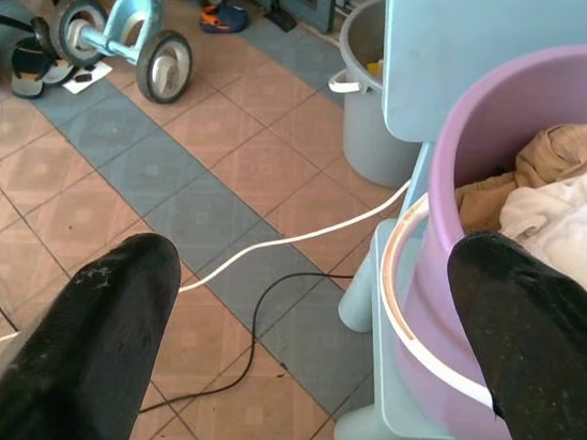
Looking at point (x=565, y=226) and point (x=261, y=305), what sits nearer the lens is point (x=565, y=226).
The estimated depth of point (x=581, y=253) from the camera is thirty centimetres.
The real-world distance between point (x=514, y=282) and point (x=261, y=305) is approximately eighty-one centimetres.
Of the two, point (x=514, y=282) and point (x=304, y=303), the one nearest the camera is point (x=514, y=282).
